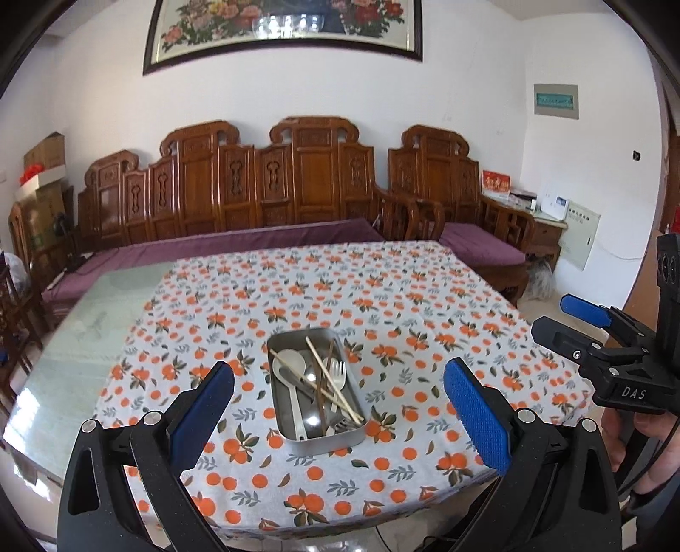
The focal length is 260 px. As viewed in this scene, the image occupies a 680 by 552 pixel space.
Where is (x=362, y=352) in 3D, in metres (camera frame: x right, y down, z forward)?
(0.042, 0.120, 0.482)

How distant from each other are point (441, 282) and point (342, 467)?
58.0 cm

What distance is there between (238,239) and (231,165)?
18.46 inches

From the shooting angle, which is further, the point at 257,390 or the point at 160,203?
the point at 160,203

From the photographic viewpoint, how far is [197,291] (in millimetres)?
645

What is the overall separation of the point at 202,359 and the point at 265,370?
13.4cm

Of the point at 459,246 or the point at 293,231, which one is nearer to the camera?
the point at 459,246

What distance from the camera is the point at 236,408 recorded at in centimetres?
36.0

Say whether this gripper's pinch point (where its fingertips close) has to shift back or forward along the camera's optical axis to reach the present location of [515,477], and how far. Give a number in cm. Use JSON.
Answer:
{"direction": "back", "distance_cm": 8.7}

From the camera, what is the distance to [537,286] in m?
1.527

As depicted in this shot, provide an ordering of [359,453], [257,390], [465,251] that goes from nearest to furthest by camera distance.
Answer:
[359,453] < [257,390] < [465,251]

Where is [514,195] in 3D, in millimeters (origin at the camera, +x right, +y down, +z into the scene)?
(1351, -727, 1604)

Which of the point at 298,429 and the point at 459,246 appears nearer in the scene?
the point at 298,429

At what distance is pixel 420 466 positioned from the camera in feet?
0.939

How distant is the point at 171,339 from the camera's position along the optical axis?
0.478 m

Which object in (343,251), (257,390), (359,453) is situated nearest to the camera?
(359,453)

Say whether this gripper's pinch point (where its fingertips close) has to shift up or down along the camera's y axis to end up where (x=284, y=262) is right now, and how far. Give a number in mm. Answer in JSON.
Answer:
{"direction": "up", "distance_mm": 116}

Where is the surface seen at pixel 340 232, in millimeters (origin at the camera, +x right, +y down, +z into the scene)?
(5, -302, 1371)

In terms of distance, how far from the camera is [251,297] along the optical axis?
62.7 centimetres

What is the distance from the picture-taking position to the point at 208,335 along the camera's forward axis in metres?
0.501

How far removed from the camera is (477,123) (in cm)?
144.5

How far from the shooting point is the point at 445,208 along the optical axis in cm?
161.0

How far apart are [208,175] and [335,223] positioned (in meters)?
0.816

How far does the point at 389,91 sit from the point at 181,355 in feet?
5.708

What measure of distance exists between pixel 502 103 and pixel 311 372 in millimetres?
2281

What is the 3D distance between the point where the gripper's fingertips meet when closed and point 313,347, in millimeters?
354

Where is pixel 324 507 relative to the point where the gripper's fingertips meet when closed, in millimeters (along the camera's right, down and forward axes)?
(-19, 234, 107)
